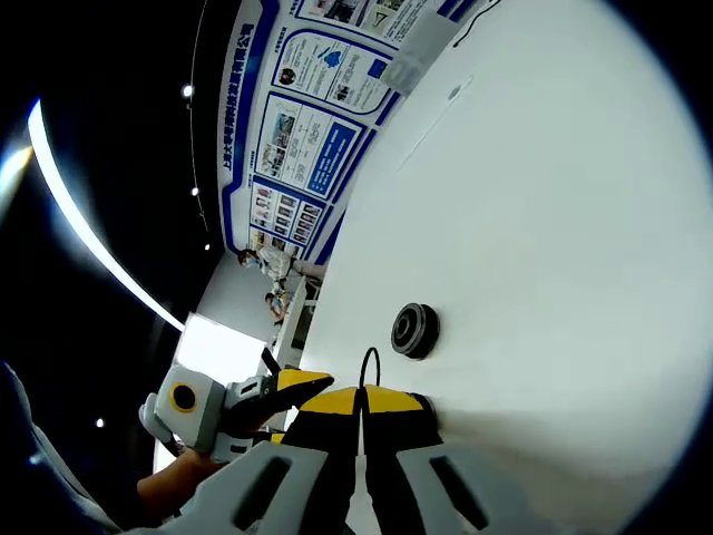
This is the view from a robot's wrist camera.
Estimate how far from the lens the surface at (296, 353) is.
The surface at (296, 353) sits about 3.08 meters away.
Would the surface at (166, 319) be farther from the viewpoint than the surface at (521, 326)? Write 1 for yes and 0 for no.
1
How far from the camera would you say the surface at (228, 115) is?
The surface at (228, 115) sits about 1.82 meters away.
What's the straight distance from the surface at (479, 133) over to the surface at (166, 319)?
My estimate is 3.81 meters.
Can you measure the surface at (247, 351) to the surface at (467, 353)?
My estimate is 4.17 meters.
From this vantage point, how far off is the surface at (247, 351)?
I'd estimate 3.57 meters.
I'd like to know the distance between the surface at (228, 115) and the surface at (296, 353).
It comes to 3.15 meters.
